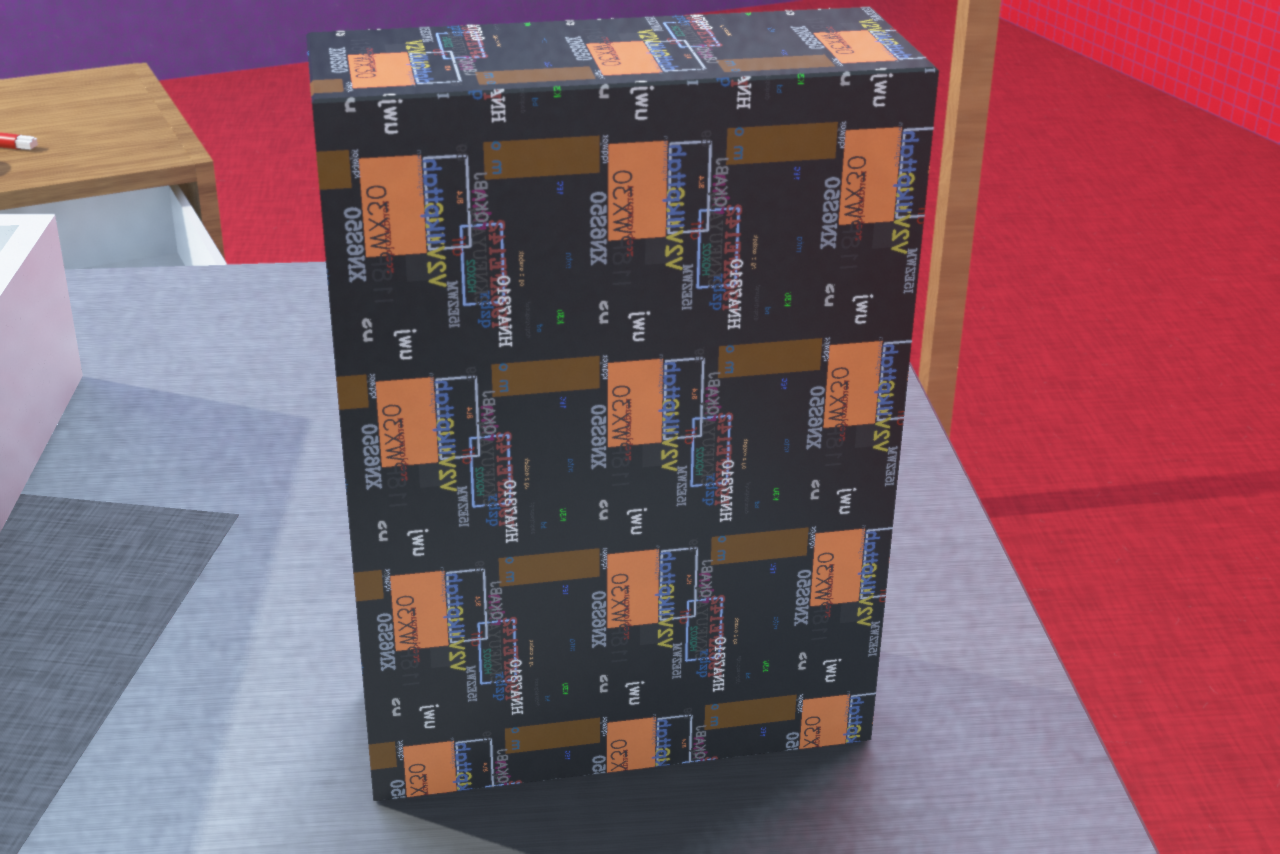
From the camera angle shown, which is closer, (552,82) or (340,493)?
(552,82)

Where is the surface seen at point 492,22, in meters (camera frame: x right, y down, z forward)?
(-0.318, -0.872, 3.663)

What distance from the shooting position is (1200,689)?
1.764 m

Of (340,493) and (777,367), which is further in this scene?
(340,493)

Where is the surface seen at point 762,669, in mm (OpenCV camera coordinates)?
(37, 73, 509)

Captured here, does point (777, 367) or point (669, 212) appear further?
point (777, 367)

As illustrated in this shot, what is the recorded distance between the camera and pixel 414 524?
46.0cm

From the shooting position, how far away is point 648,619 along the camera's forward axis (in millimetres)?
491

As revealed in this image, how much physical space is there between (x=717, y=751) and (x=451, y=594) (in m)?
0.104

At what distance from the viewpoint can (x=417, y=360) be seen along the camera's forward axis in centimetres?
43.6

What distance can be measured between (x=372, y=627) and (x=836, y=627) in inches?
5.39

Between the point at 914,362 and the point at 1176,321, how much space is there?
0.430 m

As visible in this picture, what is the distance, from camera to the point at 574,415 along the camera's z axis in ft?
1.485

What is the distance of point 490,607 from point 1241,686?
4.821 feet

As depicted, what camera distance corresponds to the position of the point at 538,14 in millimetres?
3701

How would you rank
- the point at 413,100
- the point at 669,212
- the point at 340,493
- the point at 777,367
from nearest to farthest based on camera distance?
the point at 413,100 → the point at 669,212 → the point at 777,367 → the point at 340,493

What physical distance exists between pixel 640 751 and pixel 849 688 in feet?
0.218

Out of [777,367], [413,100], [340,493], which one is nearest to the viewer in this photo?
[413,100]

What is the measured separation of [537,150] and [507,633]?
14.5cm

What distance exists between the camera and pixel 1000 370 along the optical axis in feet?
7.787

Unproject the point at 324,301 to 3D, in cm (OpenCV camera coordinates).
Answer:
(-14.9, -5.9, 80.1)

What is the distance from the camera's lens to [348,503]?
453 millimetres

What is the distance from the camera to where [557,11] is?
146.32 inches
